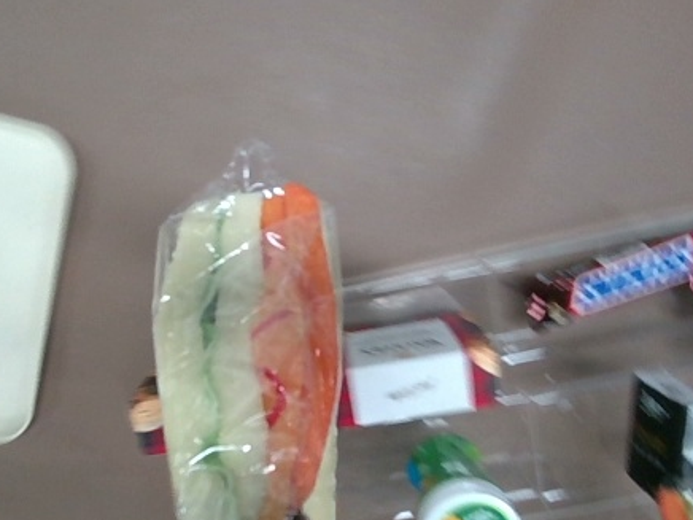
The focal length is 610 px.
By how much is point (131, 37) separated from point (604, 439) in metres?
0.496

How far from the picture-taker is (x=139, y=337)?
48.8cm

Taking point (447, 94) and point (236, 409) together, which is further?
point (447, 94)

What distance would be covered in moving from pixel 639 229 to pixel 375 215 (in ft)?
0.671

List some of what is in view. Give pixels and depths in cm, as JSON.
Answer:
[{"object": "sandwich", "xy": [245, 382], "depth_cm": 14.2}]

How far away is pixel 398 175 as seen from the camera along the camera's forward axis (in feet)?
1.583

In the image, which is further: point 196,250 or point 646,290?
point 646,290

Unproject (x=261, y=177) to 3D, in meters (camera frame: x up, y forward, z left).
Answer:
(0.063, 0.477, 0.067)

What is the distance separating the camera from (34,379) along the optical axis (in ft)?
1.597

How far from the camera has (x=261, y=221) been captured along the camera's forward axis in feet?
0.579

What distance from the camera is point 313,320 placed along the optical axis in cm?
15.8

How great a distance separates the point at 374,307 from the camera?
0.491 metres

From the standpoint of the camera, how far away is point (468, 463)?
42.1cm

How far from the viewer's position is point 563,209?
493 millimetres

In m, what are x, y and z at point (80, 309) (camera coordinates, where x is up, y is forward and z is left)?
(-0.040, 0.483, 0.218)

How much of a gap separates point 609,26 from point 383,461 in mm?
377

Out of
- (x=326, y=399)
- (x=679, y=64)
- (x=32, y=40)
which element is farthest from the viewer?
(x=679, y=64)

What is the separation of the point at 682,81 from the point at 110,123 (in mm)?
432
